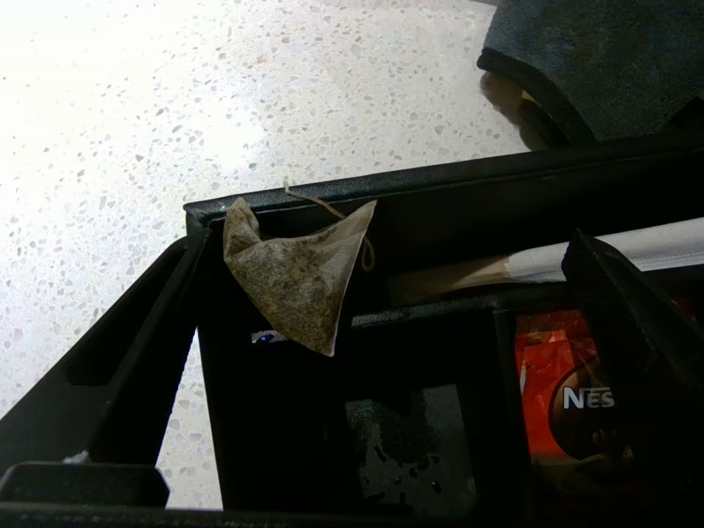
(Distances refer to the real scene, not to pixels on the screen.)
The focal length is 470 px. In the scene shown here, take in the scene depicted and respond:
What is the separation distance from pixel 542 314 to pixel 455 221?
3.9 centimetres

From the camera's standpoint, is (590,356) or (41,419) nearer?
(41,419)

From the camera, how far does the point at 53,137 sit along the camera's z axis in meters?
0.24

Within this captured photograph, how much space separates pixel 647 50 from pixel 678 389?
0.18 metres

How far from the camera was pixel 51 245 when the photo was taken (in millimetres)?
225

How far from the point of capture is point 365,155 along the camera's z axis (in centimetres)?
23.2

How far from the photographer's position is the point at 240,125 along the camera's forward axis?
9.33 inches

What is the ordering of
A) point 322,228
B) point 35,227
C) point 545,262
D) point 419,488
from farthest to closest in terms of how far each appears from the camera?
point 35,227, point 419,488, point 545,262, point 322,228

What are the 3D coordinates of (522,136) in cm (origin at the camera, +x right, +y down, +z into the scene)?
(8.4, -6.3, 23.3)

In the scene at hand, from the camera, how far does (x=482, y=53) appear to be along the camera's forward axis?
8.85 inches

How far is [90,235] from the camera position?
0.23m

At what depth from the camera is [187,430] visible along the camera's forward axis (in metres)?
0.20

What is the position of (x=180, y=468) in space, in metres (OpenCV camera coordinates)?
(-0.072, 0.085, 0.196)

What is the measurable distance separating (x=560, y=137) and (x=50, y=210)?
0.796ft

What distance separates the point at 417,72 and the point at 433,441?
17.7 centimetres

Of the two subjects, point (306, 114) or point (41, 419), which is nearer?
point (41, 419)

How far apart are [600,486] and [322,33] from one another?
0.784ft

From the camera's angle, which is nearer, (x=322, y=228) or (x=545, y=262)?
(x=322, y=228)

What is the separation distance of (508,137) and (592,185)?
0.348 feet

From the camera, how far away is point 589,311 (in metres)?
0.11

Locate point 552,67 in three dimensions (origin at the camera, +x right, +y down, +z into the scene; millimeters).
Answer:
(86, -84, 202)

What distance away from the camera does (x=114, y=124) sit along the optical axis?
0.790ft

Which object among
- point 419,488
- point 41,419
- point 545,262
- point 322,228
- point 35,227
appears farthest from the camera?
point 35,227
